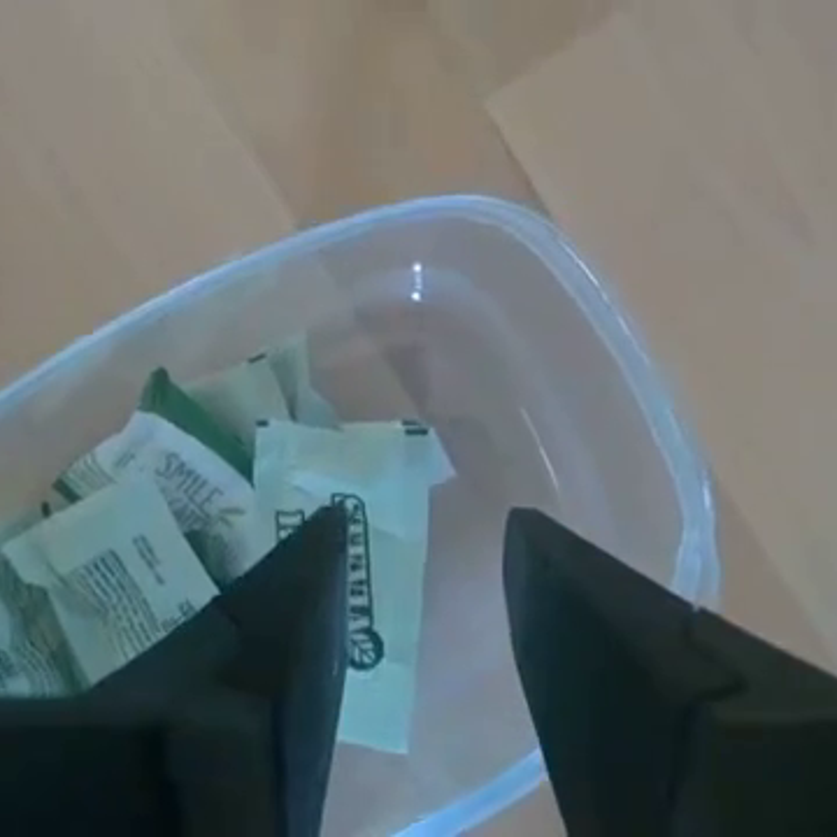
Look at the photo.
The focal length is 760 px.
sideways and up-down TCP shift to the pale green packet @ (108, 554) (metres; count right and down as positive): [-0.057, 0.018]
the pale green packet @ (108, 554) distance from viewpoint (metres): 0.142
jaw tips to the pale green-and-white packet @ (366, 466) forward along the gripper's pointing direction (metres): 0.034
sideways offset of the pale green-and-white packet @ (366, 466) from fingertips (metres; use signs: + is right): -0.008
